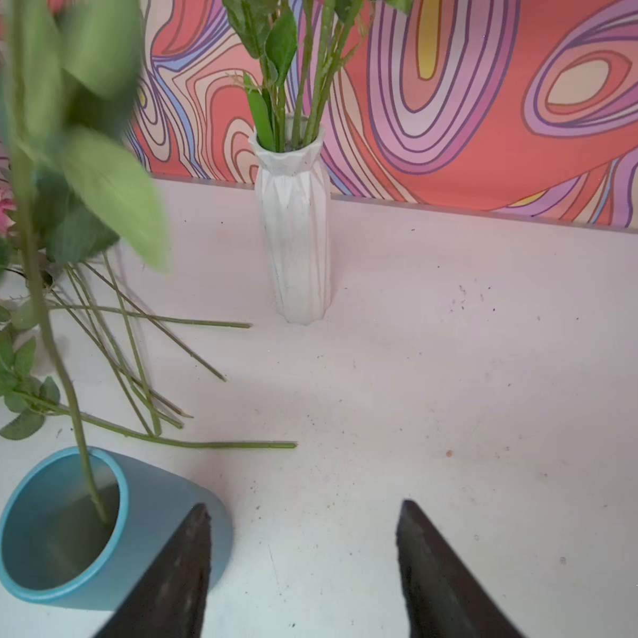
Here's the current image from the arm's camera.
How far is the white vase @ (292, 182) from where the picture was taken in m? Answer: About 0.347 m.
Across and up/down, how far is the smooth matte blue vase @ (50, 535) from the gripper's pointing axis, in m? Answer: Left: 0.160 m, down: 0.128 m.
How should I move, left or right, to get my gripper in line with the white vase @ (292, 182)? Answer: Left.
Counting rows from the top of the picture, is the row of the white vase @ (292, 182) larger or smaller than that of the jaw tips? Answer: Smaller.
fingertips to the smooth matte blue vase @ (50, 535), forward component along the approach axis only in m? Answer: About 0.082 m.
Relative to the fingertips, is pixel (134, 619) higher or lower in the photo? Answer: Lower.
